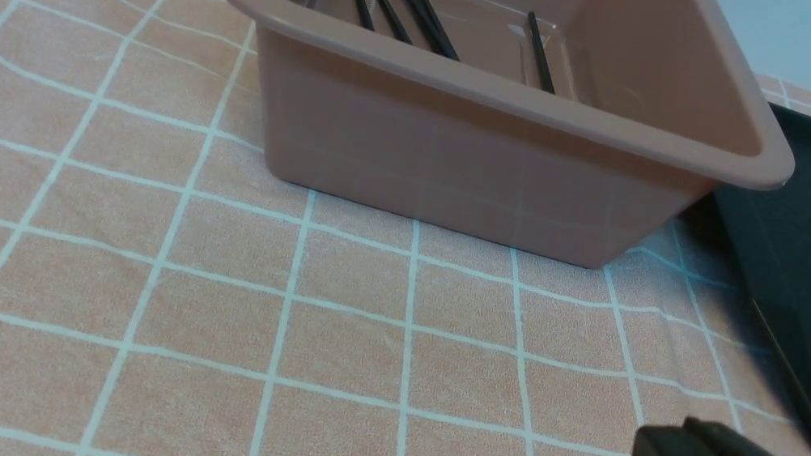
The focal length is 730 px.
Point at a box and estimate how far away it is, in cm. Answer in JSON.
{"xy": [490, 174], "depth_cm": 28.6}
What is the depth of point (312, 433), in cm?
23.5
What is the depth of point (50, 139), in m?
0.28
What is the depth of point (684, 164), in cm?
25.6
